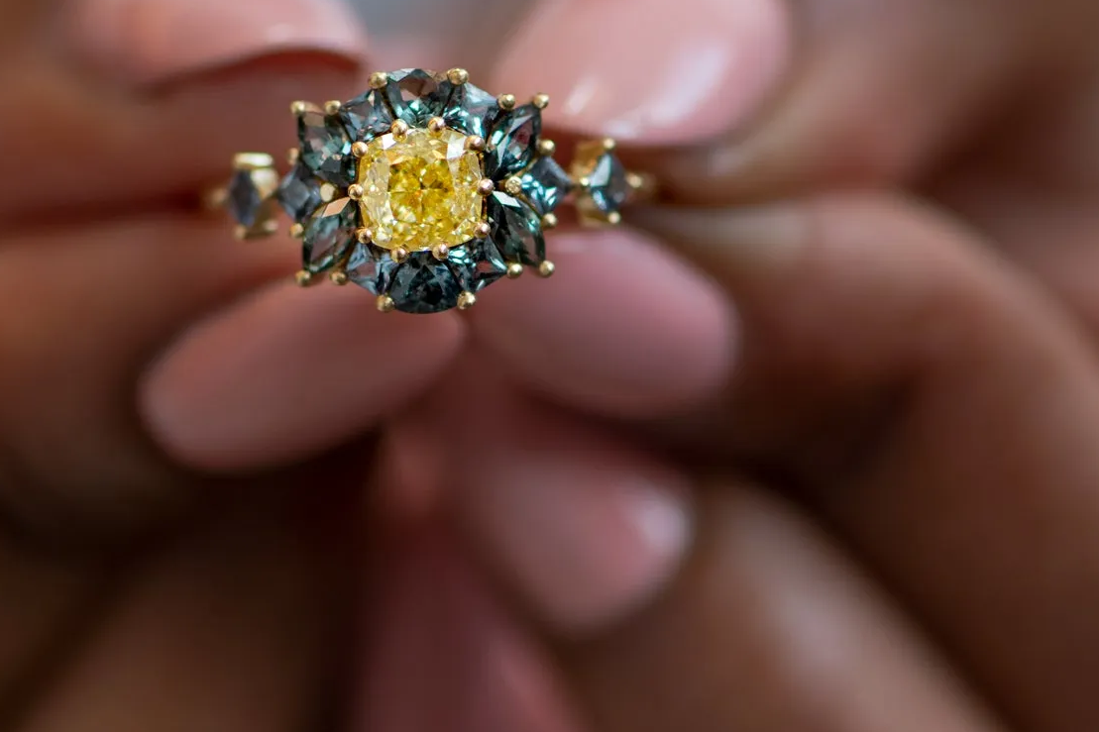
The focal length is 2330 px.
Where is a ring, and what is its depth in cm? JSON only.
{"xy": [423, 189], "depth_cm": 10.7}
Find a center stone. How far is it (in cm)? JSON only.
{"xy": [421, 189], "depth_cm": 10.7}
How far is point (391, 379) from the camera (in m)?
0.110
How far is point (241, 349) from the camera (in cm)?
11.0
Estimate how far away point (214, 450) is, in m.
0.113
